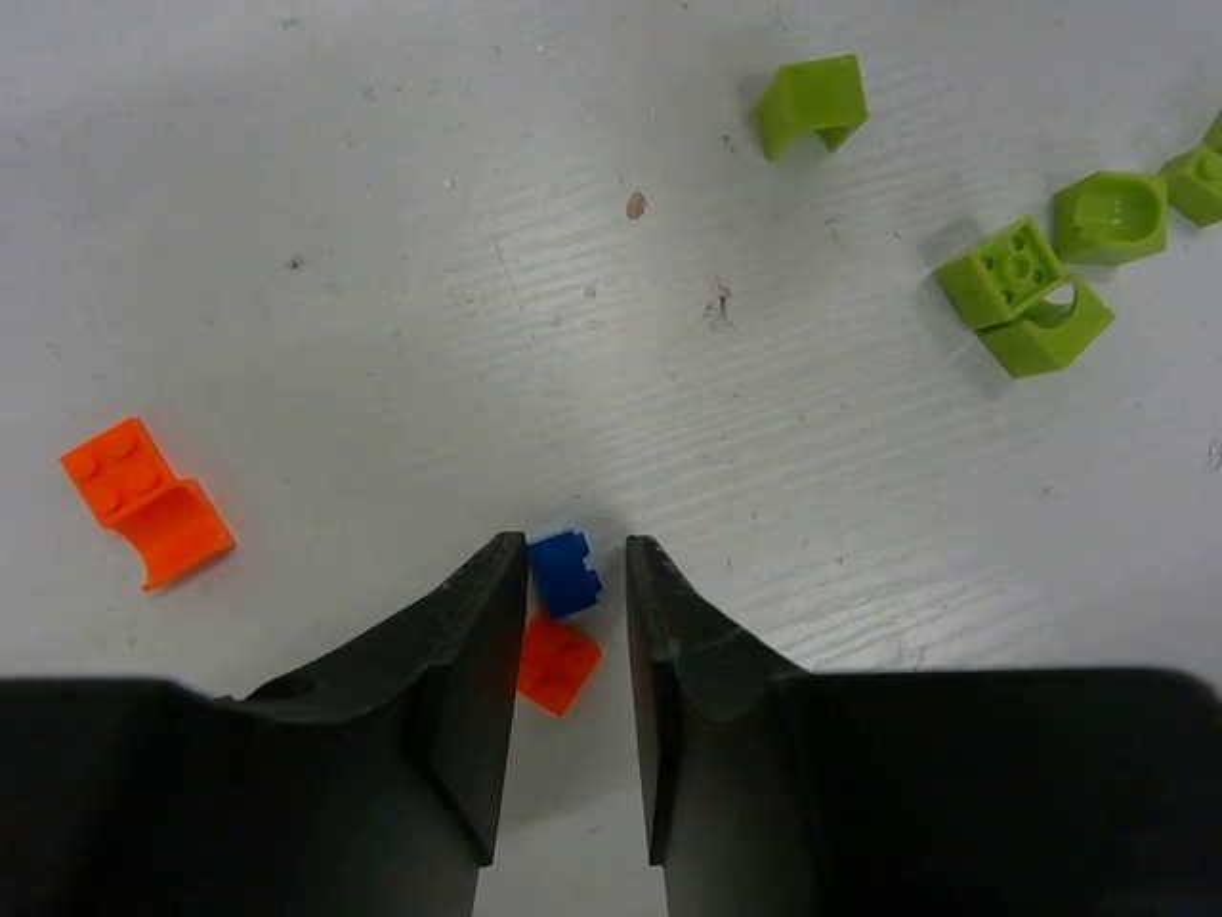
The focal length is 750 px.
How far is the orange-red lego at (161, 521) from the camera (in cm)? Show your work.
Physical size ≈ 3.1 cm
Edge pixels: (103, 434), (193, 569)
Size in the image = √((193 − 103)² + (569 − 434)²) = 162 px
Distance from the camera = focal length × physical size ÷ size in the image = 750 × 3.1 ÷ 162 = 14.4 cm
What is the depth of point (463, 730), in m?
0.086
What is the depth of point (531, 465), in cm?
15.5
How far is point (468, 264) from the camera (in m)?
0.153
